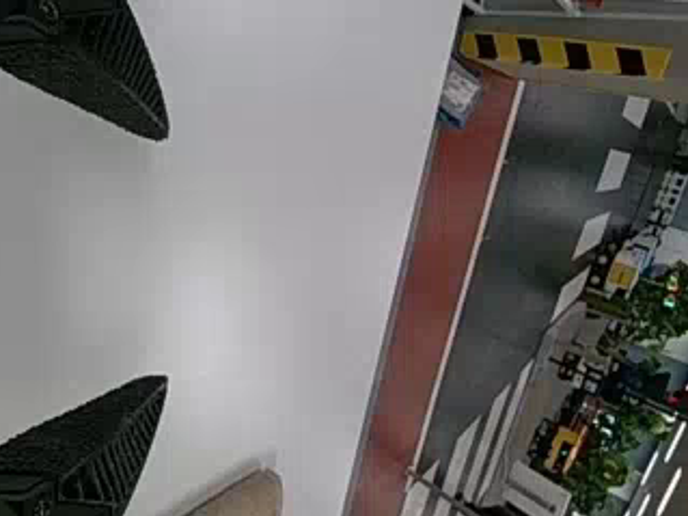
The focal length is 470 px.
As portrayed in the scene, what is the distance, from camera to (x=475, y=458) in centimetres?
524.4

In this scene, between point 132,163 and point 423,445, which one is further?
point 423,445

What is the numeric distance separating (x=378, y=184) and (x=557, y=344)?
733.0 centimetres

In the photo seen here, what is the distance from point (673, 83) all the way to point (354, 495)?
8.931 feet

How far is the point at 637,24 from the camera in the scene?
5.219 ft

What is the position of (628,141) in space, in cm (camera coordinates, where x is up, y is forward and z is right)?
(165.3, 648.3, 403.8)

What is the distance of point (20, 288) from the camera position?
0.227m

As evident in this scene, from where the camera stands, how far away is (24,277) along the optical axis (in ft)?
0.746

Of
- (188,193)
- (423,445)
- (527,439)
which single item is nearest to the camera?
(188,193)

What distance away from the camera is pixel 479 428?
191.98 inches

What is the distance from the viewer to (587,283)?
8013 millimetres

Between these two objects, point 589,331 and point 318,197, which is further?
point 589,331

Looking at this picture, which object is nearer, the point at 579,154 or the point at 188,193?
the point at 188,193

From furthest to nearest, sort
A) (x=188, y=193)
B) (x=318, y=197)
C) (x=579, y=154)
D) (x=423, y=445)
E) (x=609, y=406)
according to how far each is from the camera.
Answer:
(x=609, y=406) > (x=579, y=154) > (x=423, y=445) > (x=318, y=197) > (x=188, y=193)

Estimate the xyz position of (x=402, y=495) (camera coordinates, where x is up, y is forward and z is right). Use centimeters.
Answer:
(-187.6, 366.7, 46.2)

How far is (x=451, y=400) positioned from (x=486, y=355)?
60.4cm

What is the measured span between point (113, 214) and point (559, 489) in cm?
804.2

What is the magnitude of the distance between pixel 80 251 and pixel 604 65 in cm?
199.4

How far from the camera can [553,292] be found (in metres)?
5.719

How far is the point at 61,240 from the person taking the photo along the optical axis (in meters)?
0.234

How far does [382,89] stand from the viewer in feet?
1.272

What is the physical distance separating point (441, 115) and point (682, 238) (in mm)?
10025

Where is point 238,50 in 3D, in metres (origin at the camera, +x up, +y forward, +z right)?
(0.122, 0.274, -0.062)
